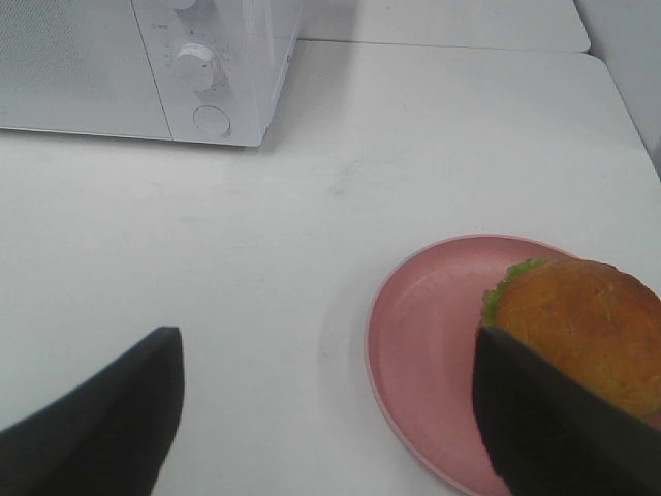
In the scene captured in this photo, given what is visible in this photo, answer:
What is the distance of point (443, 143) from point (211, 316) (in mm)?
304

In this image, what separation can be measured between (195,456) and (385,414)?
0.126 meters

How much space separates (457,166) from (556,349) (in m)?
0.271

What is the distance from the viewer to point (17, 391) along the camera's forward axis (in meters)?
0.368

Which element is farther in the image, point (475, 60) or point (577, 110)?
point (475, 60)

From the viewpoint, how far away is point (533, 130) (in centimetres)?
56.3

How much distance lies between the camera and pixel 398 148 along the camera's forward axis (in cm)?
54.6

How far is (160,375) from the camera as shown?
101 millimetres

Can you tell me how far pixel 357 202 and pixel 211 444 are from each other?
0.815 ft

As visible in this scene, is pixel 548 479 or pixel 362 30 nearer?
pixel 548 479

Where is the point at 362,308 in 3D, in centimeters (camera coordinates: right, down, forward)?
(2.5, 6.3, 41.0)

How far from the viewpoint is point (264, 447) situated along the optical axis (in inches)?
13.35

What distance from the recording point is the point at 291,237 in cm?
46.2

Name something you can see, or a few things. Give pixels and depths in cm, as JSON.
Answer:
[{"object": "burger", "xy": [578, 332], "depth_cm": 28.4}, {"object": "pink plate", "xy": [434, 342], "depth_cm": 37.9}]

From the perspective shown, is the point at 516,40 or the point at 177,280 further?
the point at 516,40

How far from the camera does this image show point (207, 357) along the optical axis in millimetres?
383

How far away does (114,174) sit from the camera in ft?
1.708

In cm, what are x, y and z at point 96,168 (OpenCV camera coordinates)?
(-23.7, -6.1, 52.7)
